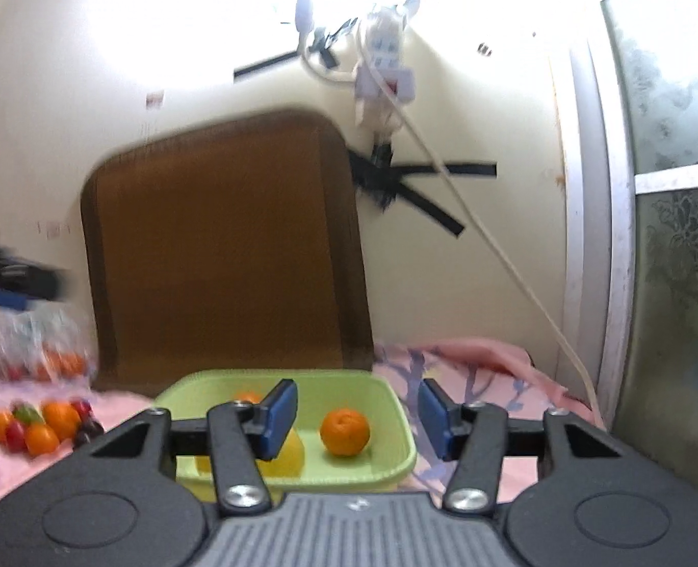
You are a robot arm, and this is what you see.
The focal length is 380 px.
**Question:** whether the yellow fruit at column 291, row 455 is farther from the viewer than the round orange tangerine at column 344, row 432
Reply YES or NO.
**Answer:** NO.

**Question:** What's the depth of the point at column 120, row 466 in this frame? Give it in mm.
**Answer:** Looking through the camera, the point at column 120, row 466 is about 57 millimeters away.

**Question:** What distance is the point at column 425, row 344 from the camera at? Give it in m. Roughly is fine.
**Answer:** Measured from the camera, the point at column 425, row 344 is 0.46 meters away.

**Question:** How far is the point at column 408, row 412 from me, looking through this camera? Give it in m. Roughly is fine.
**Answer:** In camera coordinates, the point at column 408, row 412 has a depth of 0.35 meters.

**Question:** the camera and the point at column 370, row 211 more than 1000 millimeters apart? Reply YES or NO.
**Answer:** NO.

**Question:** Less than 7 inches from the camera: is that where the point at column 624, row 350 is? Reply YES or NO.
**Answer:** NO.

